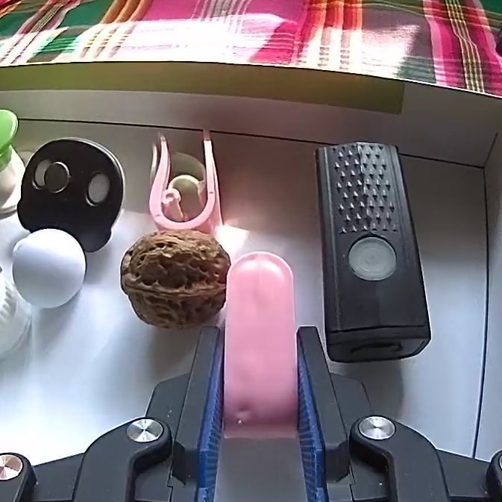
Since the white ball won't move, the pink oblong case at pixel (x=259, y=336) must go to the left in the image to meet it.
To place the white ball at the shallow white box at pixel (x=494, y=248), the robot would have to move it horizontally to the right in the image.
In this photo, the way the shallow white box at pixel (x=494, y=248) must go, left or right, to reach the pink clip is left.
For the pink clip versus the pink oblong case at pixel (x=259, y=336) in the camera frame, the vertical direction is up.
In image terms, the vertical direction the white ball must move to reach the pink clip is up.
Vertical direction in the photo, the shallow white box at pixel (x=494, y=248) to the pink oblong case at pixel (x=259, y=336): down.
